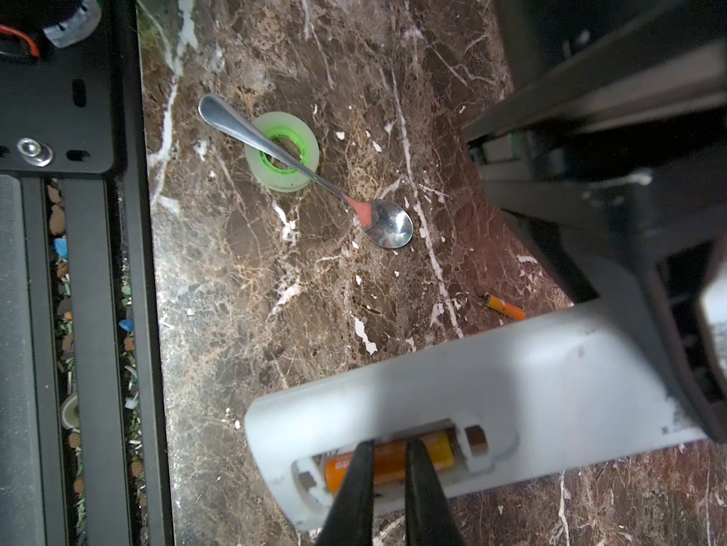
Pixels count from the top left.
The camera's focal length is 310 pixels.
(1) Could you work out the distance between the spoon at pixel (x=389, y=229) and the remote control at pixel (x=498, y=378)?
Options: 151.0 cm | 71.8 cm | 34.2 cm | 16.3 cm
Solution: 16.3 cm
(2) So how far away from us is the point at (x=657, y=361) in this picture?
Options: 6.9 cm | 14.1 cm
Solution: 6.9 cm
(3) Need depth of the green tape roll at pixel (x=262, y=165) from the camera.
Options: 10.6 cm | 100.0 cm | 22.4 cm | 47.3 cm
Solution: 22.4 cm
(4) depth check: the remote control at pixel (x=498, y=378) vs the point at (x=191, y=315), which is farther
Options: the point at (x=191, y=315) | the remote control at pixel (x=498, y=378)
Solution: the point at (x=191, y=315)
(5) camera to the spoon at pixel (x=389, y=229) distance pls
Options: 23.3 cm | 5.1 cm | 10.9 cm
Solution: 23.3 cm
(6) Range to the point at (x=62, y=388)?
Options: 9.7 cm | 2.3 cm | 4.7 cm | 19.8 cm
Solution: 19.8 cm
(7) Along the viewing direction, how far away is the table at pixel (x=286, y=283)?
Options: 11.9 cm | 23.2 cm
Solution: 23.2 cm
